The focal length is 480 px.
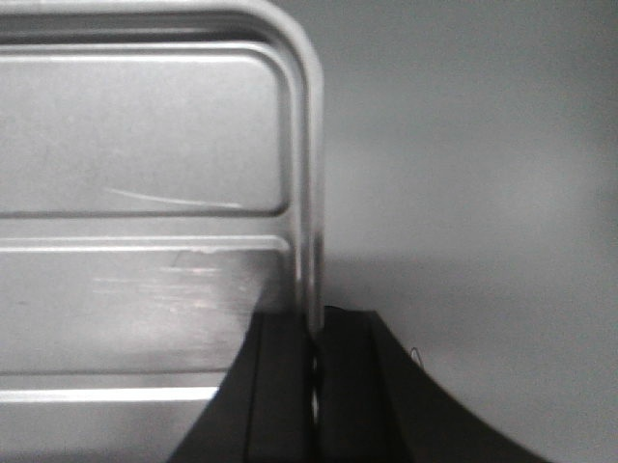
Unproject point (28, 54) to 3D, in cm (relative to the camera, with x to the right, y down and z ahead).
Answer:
(-6.0, -3.5, 10.3)

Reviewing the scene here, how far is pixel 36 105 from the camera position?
10.7cm

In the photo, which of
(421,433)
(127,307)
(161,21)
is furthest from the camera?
(127,307)

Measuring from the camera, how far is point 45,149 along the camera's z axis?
10.9 cm

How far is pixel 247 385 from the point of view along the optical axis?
0.083 meters

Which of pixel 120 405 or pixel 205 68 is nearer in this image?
pixel 205 68

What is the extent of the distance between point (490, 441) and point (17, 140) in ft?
0.363

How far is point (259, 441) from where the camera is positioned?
7.0 cm

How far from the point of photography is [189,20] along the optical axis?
0.317ft

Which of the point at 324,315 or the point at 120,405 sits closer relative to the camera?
the point at 324,315

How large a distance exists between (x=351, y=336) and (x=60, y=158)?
76 mm

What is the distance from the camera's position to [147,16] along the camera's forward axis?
0.096 metres

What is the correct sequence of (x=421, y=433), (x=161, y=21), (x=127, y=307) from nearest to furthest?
(x=421, y=433) → (x=161, y=21) → (x=127, y=307)

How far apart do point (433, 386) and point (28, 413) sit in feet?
0.387

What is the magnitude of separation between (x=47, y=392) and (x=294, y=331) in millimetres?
86

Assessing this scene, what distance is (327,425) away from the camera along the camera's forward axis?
0.078 metres

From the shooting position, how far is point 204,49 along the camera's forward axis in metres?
0.102

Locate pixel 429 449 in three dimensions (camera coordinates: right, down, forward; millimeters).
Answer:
(16, 31, 65)

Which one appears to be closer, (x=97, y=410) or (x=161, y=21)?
(x=161, y=21)

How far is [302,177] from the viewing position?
0.108 meters

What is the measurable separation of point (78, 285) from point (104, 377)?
0.034 meters

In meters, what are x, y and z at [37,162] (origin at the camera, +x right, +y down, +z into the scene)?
(-0.062, -0.012, 0.110)
